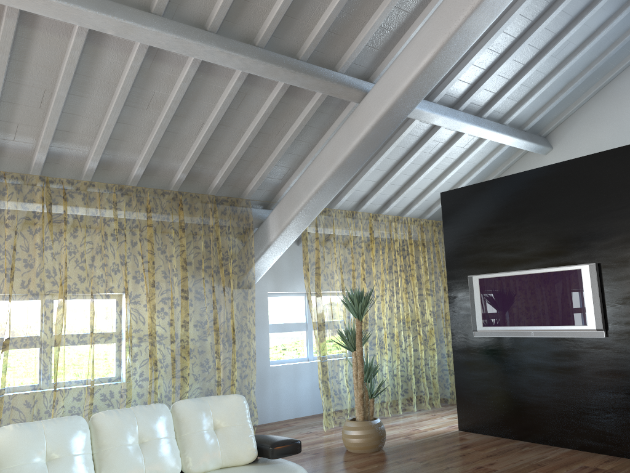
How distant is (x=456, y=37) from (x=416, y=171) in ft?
8.86

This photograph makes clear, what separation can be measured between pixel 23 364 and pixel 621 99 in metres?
9.77

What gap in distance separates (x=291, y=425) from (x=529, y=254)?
3.38m

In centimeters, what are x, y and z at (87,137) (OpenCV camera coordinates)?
(-195, -85, 467)

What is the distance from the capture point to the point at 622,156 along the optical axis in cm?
468

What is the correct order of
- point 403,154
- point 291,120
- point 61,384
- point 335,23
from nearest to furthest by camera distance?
point 335,23 → point 291,120 → point 403,154 → point 61,384

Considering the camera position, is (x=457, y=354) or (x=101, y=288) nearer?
(x=457, y=354)

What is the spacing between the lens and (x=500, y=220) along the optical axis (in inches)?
220

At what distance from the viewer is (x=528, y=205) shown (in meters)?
5.34

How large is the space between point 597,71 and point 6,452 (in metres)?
6.66

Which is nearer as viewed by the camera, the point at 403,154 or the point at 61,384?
the point at 403,154

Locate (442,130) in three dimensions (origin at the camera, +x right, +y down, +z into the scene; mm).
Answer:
(1469, -1214, 6279)

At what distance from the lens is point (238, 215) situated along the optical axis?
11.5 m

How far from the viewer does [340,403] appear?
12045 mm

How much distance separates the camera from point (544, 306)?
5105 millimetres

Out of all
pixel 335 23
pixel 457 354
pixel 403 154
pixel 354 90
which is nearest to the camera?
pixel 335 23

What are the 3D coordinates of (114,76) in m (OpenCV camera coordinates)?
(-1.56, -1.24, 4.24)

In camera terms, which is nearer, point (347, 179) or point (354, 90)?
point (354, 90)

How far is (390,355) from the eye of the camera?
42.4 ft

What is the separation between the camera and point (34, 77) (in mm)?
4029

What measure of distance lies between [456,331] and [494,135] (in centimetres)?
225

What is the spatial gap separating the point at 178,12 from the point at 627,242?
405 centimetres

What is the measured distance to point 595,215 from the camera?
4829 millimetres
